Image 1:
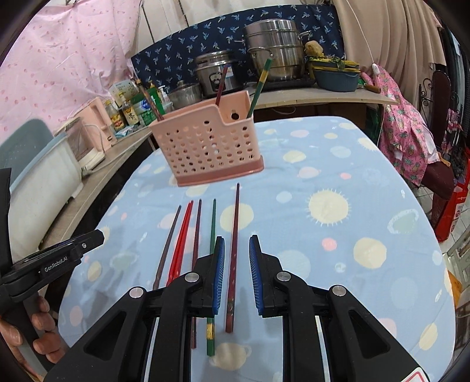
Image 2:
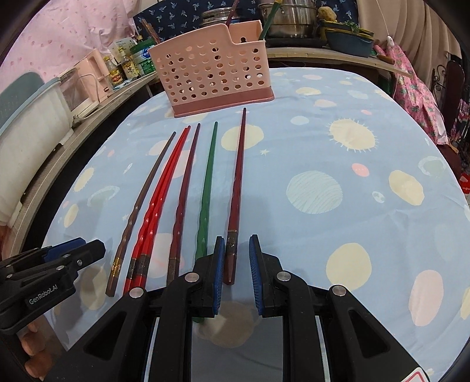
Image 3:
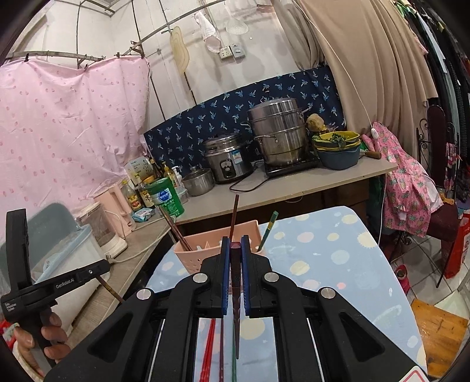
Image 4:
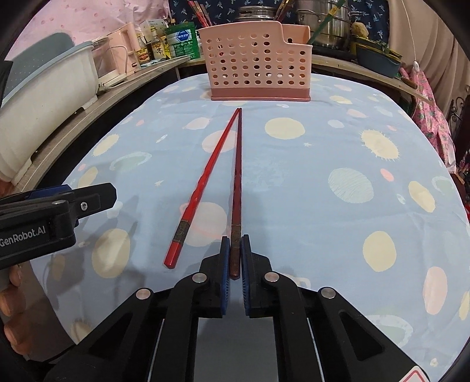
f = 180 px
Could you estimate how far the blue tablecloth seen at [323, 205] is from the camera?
13.9 cm.
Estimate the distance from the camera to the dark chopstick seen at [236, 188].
15.8 cm.
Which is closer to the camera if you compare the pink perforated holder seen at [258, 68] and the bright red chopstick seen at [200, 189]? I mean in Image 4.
The bright red chopstick.
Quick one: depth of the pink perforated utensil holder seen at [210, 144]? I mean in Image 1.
30.5 cm.
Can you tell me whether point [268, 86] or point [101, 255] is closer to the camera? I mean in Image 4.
Point [101, 255].
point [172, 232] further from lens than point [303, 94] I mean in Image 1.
No.
